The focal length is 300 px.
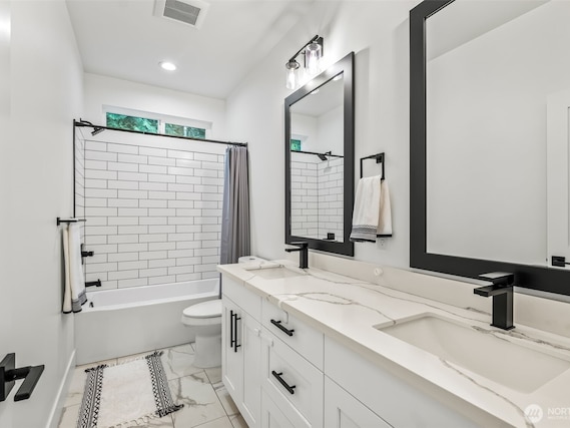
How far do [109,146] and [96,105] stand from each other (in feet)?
1.44

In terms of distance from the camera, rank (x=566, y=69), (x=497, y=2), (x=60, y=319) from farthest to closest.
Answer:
(x=60, y=319), (x=497, y=2), (x=566, y=69)

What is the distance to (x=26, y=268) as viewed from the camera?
1.31 meters

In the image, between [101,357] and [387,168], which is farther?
[101,357]

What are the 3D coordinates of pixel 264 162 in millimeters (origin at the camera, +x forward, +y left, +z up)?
(2784, 180, 476)

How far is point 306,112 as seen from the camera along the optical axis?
6.99 ft

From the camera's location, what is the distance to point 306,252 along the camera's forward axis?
201 cm

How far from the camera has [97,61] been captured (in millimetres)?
2910

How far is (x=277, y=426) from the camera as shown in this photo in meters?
1.30

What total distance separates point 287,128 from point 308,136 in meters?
0.29

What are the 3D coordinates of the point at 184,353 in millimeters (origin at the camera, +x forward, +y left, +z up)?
(2729, 897, -1256)

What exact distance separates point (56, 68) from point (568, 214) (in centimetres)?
260

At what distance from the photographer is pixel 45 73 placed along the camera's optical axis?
162 centimetres

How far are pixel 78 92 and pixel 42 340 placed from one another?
223 centimetres

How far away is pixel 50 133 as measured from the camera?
5.69 ft

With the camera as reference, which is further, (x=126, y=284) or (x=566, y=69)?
(x=126, y=284)

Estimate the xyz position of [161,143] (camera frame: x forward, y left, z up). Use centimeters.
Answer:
(344, 139, 80)

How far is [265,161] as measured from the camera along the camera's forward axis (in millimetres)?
2764

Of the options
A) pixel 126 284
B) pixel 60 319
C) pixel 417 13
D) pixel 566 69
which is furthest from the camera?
pixel 126 284

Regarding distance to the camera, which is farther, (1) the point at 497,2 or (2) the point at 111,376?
(2) the point at 111,376

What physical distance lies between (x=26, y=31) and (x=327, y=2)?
1595 mm

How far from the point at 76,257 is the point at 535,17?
8.73 feet

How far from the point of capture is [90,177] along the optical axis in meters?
3.14
